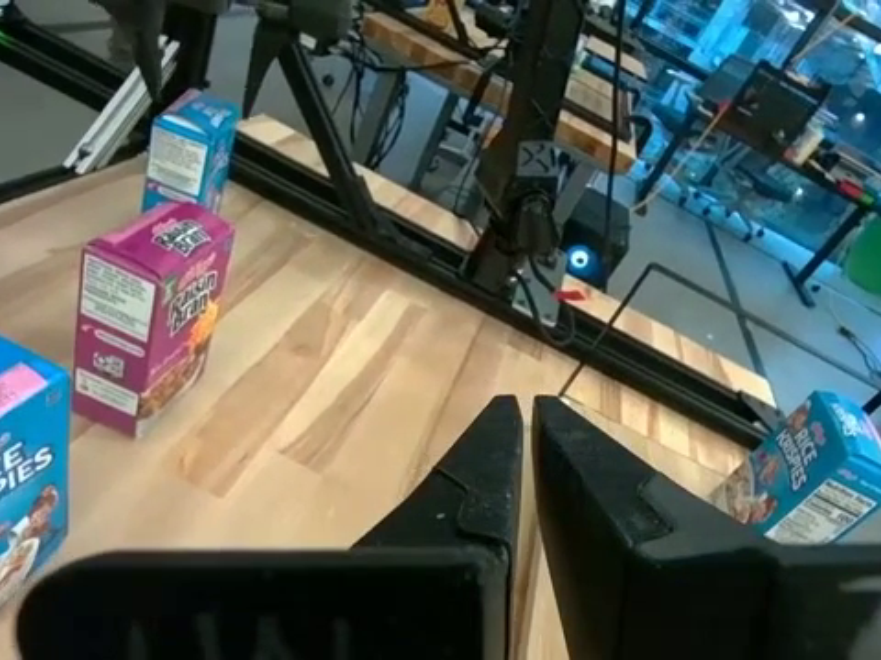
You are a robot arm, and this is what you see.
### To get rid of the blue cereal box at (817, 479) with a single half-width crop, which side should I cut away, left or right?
right

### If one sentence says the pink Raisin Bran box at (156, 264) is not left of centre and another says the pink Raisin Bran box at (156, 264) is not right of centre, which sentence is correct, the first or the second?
the second

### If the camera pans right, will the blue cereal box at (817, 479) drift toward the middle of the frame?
yes

